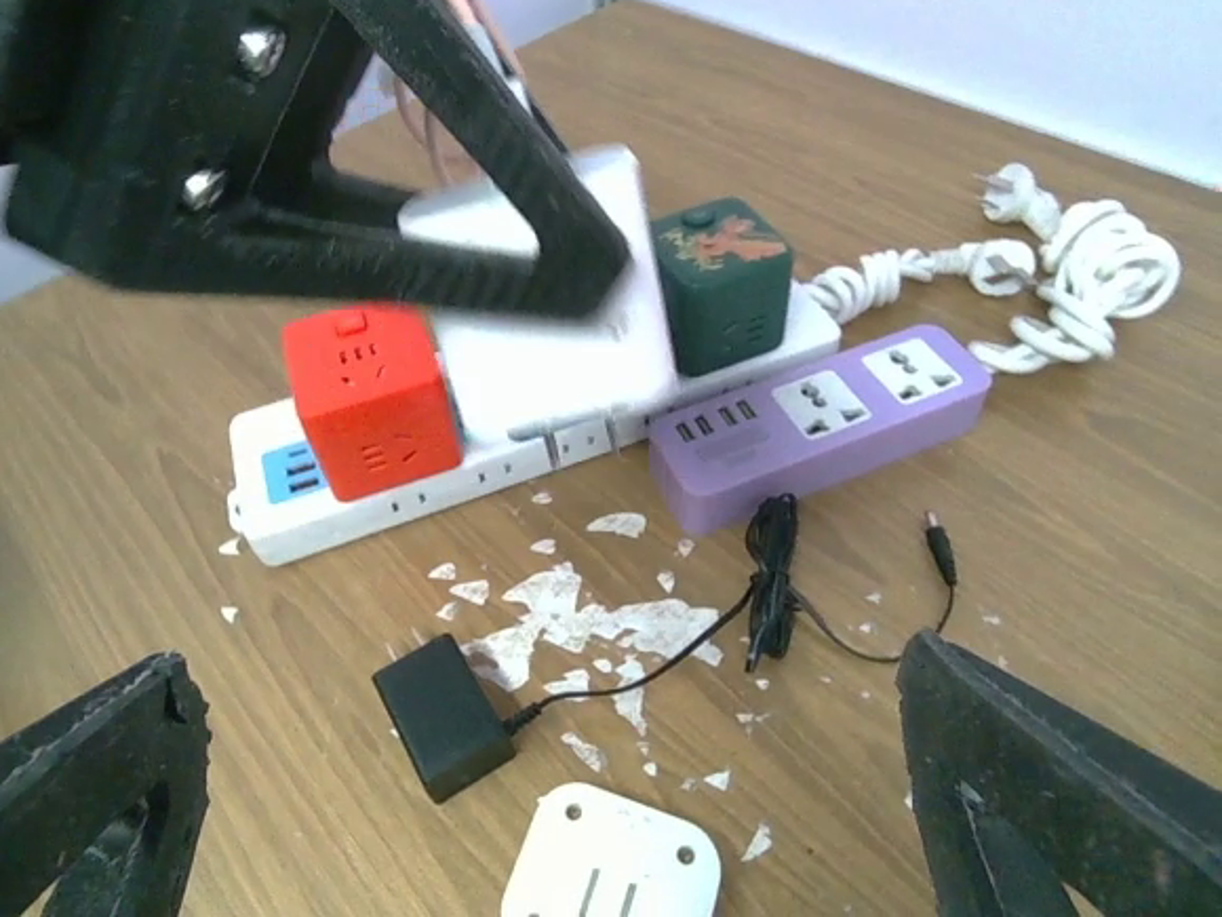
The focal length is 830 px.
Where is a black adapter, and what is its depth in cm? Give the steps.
Location: (447, 722)
Endpoints: (406, 656), (477, 779)
Size in the image = √((477 − 406)² + (779 − 656)²) = 142 px
Real size ≈ 5.1 cm
Depth = focal length × real size / size in the image = 830 × 5.1 / 142 = 29.8 cm
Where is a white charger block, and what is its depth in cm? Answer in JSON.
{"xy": [527, 374], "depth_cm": 14.6}
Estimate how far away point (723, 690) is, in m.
0.323
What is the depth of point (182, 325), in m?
0.508
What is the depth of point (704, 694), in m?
0.323
